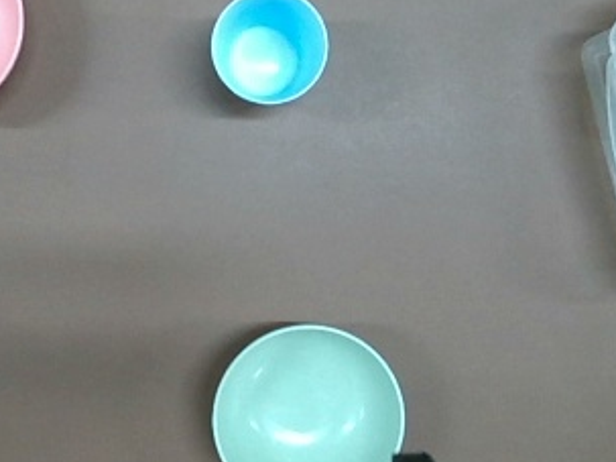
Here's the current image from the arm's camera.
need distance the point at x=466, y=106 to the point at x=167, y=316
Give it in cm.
The point at x=466, y=106 and the point at x=167, y=316 sit about 27.7 centimeters from each other.
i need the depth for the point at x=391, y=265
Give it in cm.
The point at x=391, y=265 has a depth from the camera of 61.5 centimeters.
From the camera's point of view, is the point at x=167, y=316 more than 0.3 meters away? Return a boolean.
true
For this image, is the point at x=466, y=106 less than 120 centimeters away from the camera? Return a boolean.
true
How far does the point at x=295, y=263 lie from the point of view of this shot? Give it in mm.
The estimated depth of the point at x=295, y=263 from the camera is 607 millimeters.
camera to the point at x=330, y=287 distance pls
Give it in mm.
The point at x=330, y=287 is at a depth of 612 millimeters.
